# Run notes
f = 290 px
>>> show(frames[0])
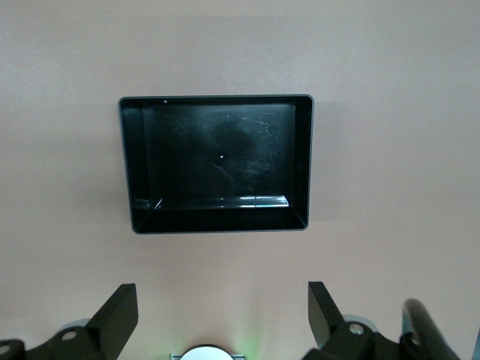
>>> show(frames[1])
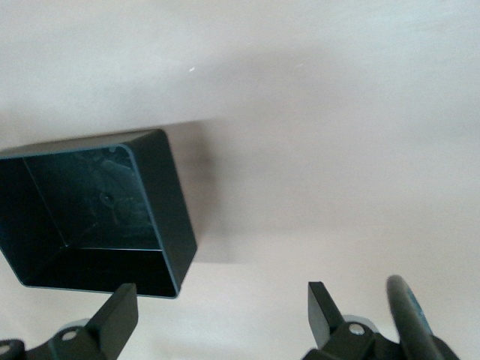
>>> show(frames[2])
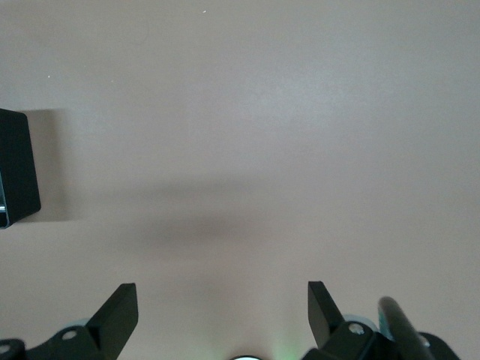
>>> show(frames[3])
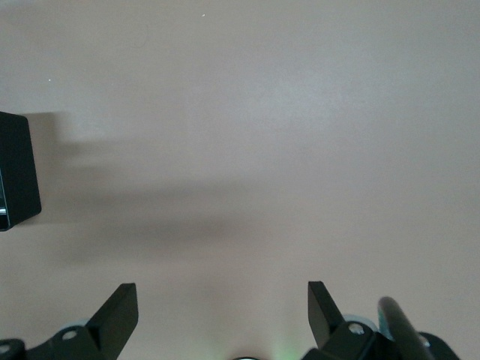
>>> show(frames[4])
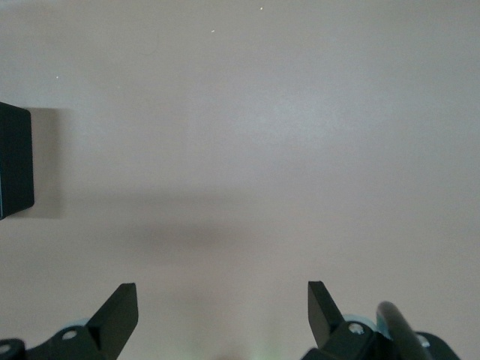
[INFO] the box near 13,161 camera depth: 0.594 m
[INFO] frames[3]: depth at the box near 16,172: 0.591 m
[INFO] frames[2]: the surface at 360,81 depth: 0.598 m
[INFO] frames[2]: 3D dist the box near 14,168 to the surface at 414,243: 0.868 m
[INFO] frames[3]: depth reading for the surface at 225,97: 0.619 m
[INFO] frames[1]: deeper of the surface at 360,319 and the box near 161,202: the surface at 360,319
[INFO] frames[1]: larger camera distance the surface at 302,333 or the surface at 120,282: the surface at 302,333
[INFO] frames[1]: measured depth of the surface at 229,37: 0.360 m
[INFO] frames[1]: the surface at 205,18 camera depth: 0.358 m
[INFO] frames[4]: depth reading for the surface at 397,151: 0.652 m
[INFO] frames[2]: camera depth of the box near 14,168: 0.584 m
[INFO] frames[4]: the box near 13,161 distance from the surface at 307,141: 0.625 m
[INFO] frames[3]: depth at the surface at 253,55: 0.604 m
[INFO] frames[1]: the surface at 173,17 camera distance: 0.367 m
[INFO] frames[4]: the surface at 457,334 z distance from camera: 0.698 m
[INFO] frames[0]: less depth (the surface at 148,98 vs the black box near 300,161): the surface at 148,98
